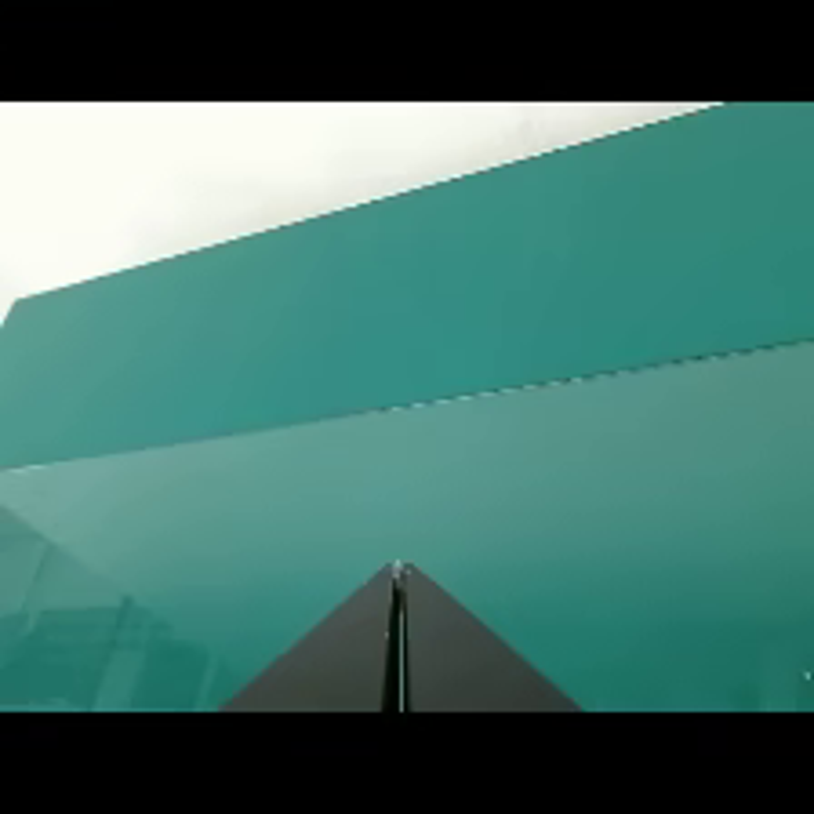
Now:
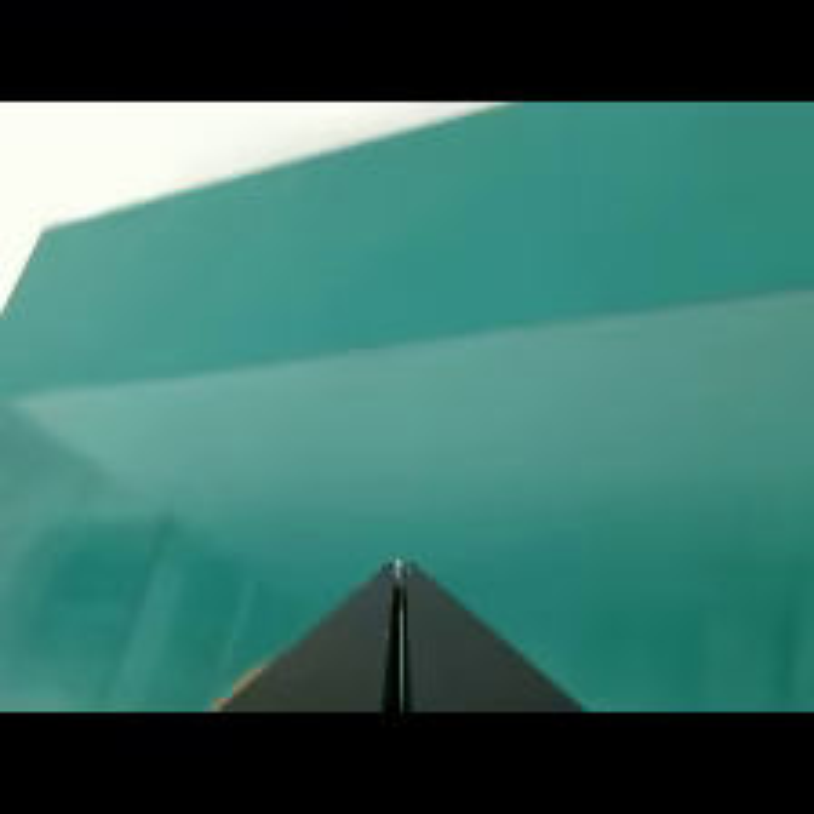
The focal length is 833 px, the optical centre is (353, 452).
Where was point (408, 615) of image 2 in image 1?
on the gripper
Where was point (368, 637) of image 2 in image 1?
on the gripper
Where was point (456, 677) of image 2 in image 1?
on the gripper
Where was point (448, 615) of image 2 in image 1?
on the gripper
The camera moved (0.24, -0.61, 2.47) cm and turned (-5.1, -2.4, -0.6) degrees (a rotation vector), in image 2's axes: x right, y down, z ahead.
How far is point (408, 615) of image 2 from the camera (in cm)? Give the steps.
Match in image 1: it moves with the camera, so can't triangulate
Estimated depth ≈ 13.9 cm
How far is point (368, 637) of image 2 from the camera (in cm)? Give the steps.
Match in image 1: it moves with the camera, so can't triangulate
Estimated depth ≈ 12.8 cm
